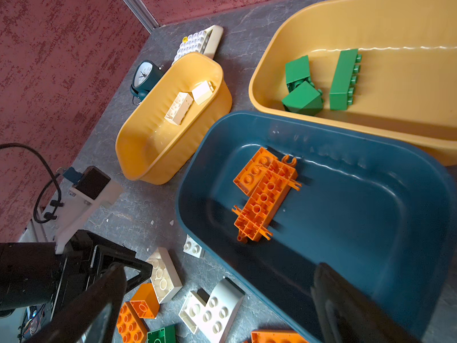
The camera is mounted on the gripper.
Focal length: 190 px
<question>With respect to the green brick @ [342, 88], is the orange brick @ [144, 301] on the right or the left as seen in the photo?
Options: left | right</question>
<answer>left</answer>
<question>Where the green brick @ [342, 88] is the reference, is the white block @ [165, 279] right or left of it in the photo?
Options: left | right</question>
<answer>left</answer>
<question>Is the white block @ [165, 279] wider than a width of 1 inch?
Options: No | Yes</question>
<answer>Yes</answer>
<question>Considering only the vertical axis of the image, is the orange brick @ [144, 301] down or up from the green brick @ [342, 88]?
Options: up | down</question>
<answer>down</answer>
